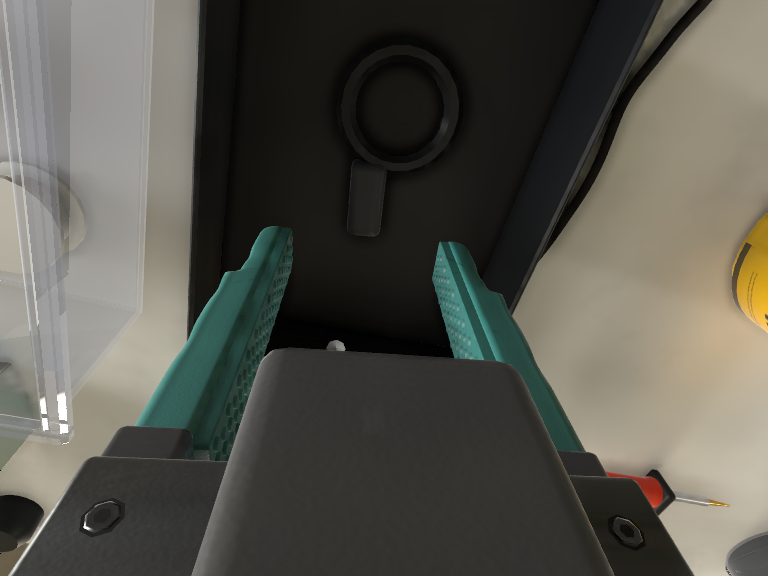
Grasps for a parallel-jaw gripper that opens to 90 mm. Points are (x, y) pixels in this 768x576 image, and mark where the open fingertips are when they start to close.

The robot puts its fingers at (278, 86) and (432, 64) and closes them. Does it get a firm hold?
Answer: No

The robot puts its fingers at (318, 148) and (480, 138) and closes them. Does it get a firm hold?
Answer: Yes

